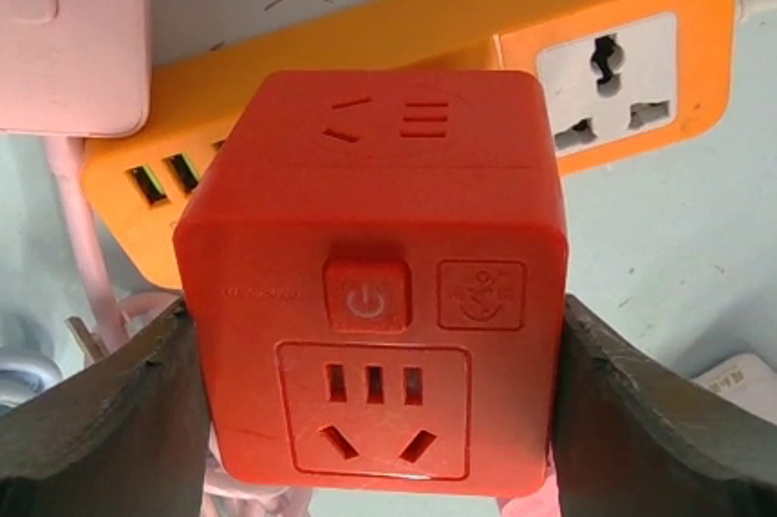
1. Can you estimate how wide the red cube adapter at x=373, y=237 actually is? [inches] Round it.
2
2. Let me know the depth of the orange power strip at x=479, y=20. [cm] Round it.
18
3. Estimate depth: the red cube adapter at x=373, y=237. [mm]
112
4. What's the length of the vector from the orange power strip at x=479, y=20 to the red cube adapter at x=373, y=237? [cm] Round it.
9
